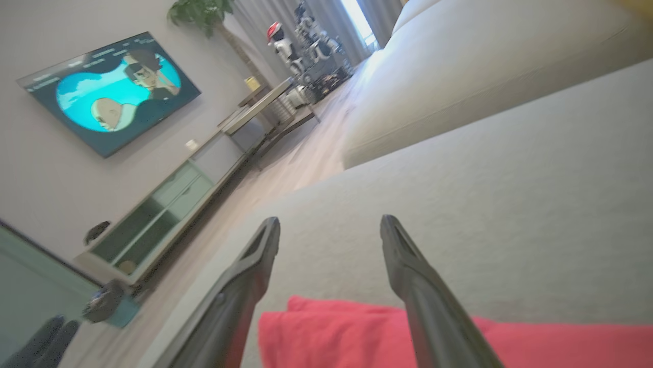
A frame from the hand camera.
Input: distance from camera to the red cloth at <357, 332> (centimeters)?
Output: 13.6 centimeters
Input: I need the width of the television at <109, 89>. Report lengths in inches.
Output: 30.6 inches
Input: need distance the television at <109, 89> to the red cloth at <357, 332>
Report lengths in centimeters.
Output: 285.5 centimeters
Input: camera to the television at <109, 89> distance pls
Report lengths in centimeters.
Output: 204.6 centimeters
